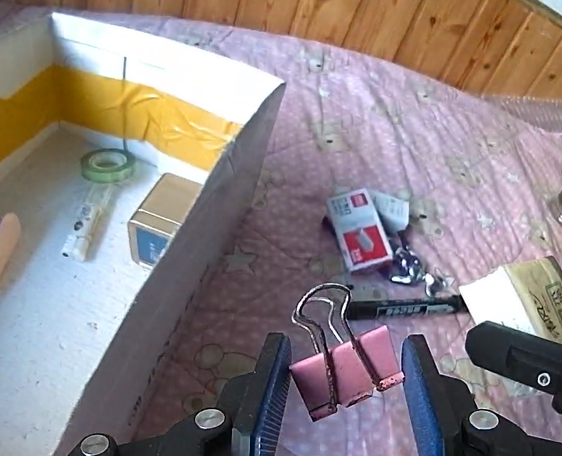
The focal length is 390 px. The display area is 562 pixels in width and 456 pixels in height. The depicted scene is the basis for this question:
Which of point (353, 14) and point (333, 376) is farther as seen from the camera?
point (353, 14)

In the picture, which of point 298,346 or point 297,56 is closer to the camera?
point 298,346

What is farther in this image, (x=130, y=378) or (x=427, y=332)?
(x=427, y=332)

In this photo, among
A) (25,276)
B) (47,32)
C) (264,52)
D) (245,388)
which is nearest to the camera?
(245,388)

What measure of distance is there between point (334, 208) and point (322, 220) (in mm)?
20

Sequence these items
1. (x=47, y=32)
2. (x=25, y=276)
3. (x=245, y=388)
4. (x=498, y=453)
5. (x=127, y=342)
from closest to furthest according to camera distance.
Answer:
(x=498, y=453) → (x=245, y=388) → (x=127, y=342) → (x=25, y=276) → (x=47, y=32)

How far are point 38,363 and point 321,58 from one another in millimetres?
526

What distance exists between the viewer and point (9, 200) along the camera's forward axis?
271mm

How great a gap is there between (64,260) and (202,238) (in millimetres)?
136

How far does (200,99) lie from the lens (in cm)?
26.9

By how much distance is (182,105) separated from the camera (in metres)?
0.277

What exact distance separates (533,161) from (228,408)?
0.633 meters

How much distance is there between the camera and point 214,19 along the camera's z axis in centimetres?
56.5

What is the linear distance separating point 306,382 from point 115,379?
70 mm

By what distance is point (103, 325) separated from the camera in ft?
0.760

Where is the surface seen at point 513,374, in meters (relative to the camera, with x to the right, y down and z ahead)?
(0.081, 0.053, 0.115)

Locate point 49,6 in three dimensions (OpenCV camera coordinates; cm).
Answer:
(-42.7, -38.9, 52.3)

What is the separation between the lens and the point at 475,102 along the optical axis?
1.986 feet

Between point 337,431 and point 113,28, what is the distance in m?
0.320

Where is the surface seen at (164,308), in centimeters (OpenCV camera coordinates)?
(-5.1, 3.4, 16.2)

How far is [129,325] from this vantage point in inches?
4.87

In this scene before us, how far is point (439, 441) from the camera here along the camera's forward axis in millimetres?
69

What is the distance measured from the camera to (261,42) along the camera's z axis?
538mm
